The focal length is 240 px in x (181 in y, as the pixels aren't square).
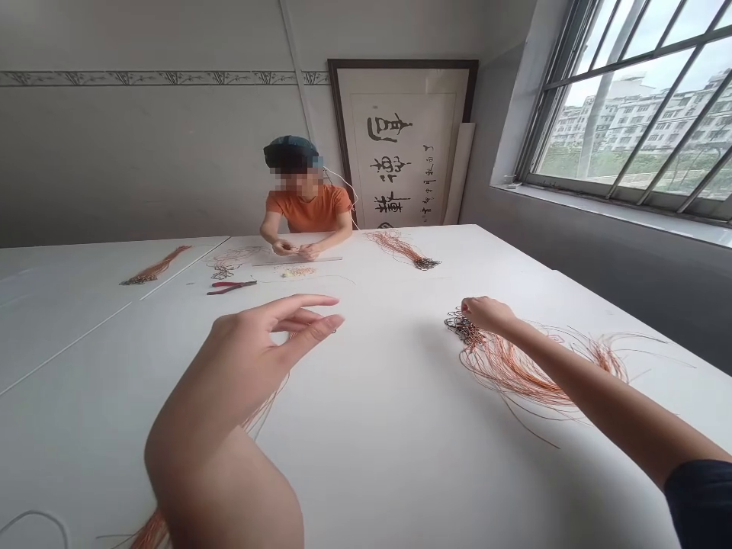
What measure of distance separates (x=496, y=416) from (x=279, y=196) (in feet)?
3.95

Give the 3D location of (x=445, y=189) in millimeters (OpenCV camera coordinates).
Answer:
(629, -886, 1832)

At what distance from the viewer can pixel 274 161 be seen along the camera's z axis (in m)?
0.91

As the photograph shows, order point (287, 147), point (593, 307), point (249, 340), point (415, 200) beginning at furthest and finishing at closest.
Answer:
point (415, 200), point (287, 147), point (593, 307), point (249, 340)

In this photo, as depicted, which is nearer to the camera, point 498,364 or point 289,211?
point 498,364

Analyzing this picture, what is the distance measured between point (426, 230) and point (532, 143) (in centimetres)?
89.0

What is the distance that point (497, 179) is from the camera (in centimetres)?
137.4

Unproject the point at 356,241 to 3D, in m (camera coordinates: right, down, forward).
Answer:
(-0.036, -0.190, 1.036)

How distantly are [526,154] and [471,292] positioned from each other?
4.317 ft

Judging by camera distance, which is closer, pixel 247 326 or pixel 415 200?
pixel 247 326

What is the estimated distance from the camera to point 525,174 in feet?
4.36

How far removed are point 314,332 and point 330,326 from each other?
0.59 inches

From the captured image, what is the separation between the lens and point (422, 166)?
1.72 metres

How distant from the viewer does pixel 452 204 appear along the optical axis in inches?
76.20

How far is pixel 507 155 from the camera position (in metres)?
1.30

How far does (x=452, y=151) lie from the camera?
63.67 inches

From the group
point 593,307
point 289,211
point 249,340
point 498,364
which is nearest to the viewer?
point 249,340

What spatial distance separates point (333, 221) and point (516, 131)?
1.18 metres

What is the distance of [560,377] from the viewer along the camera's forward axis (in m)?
0.29

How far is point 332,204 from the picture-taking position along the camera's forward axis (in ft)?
3.59

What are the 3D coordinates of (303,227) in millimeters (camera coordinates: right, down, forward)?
(-291, -291, 1169)

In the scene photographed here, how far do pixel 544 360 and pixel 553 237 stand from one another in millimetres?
1267
